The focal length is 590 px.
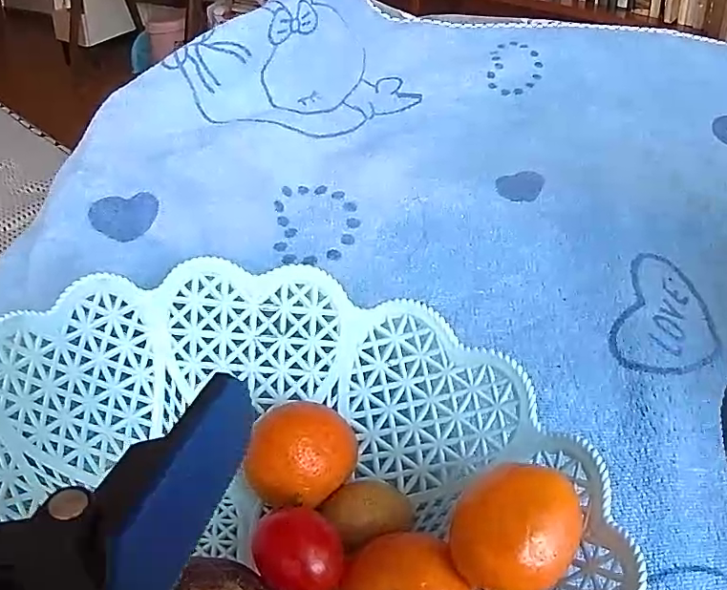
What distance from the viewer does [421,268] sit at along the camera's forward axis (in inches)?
11.47

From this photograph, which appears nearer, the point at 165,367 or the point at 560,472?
the point at 560,472

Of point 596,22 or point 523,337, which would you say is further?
point 596,22

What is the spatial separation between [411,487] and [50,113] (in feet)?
8.75

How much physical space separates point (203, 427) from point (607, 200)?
0.952ft

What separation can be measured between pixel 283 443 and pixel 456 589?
2.74 inches

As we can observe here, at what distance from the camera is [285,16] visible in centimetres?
36.3

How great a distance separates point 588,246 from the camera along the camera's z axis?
11.63 inches

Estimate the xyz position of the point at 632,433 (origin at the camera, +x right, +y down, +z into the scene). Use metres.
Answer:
(0.104, 0.058, 0.213)

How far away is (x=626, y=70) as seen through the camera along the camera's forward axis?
437 mm

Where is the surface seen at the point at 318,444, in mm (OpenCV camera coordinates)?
(-16, 48, 186)

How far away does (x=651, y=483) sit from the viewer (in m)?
0.20

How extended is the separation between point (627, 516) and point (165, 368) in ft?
0.58

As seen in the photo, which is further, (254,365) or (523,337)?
(523,337)

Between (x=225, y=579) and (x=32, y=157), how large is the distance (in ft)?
4.24

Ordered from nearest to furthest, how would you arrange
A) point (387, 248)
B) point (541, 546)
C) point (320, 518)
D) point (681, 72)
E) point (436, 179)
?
1. point (541, 546)
2. point (320, 518)
3. point (387, 248)
4. point (436, 179)
5. point (681, 72)

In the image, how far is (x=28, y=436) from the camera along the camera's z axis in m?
0.17

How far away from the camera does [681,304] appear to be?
0.26m

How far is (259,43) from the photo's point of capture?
0.36 meters

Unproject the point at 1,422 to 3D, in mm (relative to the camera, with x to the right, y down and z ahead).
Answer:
(-123, 46, 168)

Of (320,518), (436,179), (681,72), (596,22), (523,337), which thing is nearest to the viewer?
(320,518)

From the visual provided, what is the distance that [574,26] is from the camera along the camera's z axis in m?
0.47

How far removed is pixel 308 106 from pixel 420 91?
10.7 cm
